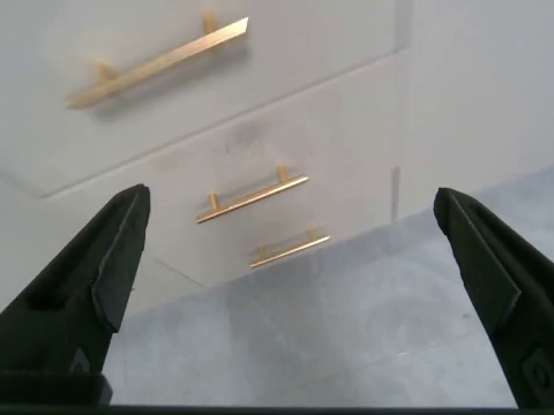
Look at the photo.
How far back from the lens is pixel <323, 103> in millimetres?
=> 412 mm
how far away is pixel <382, 304> from pixel <438, 35>
I need it in millimetres.
=> 583 mm
What distance is pixel <438, 35> from the camera at in millimetres?
=> 382 mm
which of pixel <399, 326> and pixel <511, 113> does the camera see from farther away
=> Pixel <399, 326>
I'd like to know the distance between pixel <336, 399> and pixel <284, 142>. I need it in millimetres.
=> 594 mm
is pixel <336, 399> nearer to camera compared to pixel <284, 142>
=> Nope
I need to know: is pixel <382, 304> over 2000 mm from the camera?
=> Nope
Pixel <323, 103> and pixel <511, 113>: distance in millimetres?
=> 328 mm
